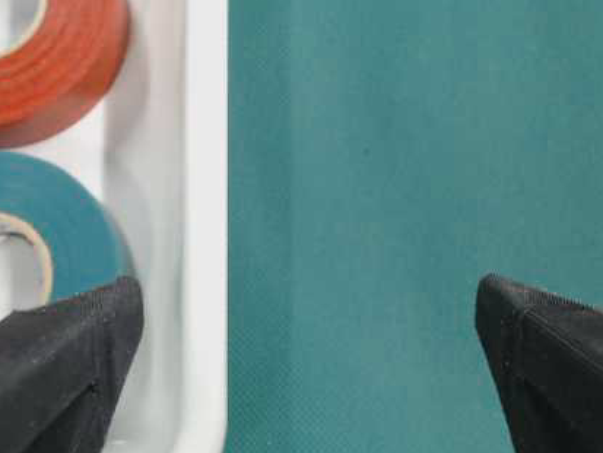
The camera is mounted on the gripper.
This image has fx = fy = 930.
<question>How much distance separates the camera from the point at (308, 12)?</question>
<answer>27.5 cm</answer>
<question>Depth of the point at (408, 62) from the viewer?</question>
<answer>27.0 cm</answer>
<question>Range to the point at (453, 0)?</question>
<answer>27.4 cm</answer>
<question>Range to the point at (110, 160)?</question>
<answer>26.4 cm</answer>
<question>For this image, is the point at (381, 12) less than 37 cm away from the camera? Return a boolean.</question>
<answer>True</answer>
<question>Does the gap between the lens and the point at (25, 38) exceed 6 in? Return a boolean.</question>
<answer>True</answer>
